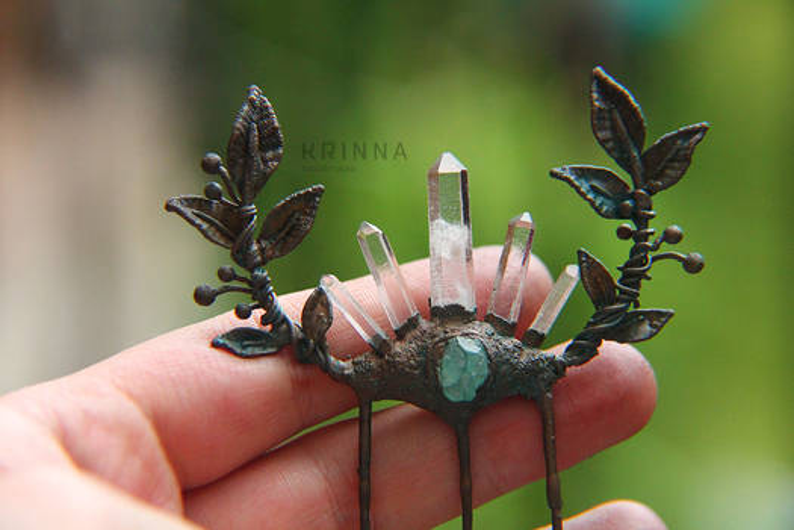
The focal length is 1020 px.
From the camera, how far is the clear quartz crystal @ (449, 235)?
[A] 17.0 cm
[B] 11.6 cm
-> A
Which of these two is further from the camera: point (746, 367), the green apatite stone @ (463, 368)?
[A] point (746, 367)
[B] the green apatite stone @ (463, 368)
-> A
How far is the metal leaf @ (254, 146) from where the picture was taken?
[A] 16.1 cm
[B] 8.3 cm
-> A
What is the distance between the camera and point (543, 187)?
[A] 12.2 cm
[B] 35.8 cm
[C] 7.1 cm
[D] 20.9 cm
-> D
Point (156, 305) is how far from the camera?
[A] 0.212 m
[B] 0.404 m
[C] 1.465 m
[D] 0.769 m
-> A
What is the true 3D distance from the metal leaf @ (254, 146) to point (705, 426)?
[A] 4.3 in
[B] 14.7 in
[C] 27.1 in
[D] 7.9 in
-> A
